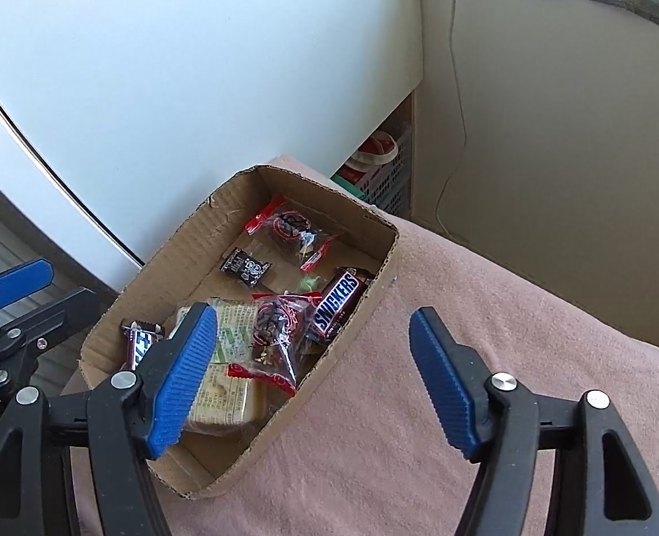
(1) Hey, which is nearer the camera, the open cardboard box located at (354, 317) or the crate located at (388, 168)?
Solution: The open cardboard box is nearer.
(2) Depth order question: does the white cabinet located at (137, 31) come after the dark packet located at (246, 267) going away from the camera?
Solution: no
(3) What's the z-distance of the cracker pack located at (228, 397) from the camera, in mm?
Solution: 235 millimeters or so.
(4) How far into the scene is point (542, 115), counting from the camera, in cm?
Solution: Estimated at 49.4 centimeters.
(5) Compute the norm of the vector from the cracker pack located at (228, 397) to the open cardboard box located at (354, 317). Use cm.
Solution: It's about 10.7 centimeters.
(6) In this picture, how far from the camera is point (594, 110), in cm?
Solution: Somewhere near 41.5 centimeters.
